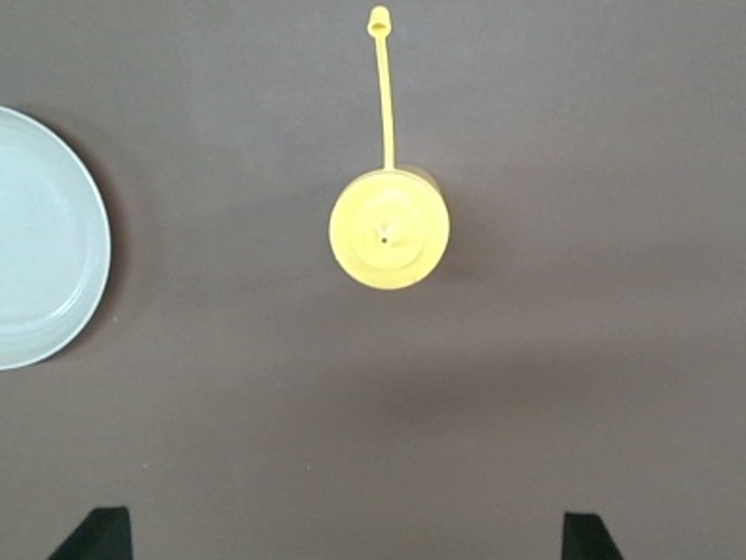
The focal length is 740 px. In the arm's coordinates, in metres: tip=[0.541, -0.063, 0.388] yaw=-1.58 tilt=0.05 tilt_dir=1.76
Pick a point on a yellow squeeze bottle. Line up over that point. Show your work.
Yellow squeeze bottle: at (388, 228)
Spot straight below the gripper: (407, 277)
Error right in the picture ≈ -0.004 m
Error up in the picture ≈ 0.050 m
Picture right, in the arm's axes = (cos(yaw), sin(yaw)) = (cos(-1.58), sin(-1.58)) = (-0.009, -1.000)
Picture up, in the arm's axes = (-sin(yaw), cos(yaw)) = (1.000, -0.009)
Move = error right × picture right + error up × picture up = -0.004 × (-0.009, -1.000) + 0.050 × (1.000, -0.009) = (0.050, 0.004) m
Goal = tip + move = (0.541, -0.063) + (0.050, 0.004) = (0.591, -0.059) m
Length of the move = √(0.050² + 0.004²) = 0.050 m
Lined up before the move (within 0.02 m)? 0.050 ≥ 0.02, so no
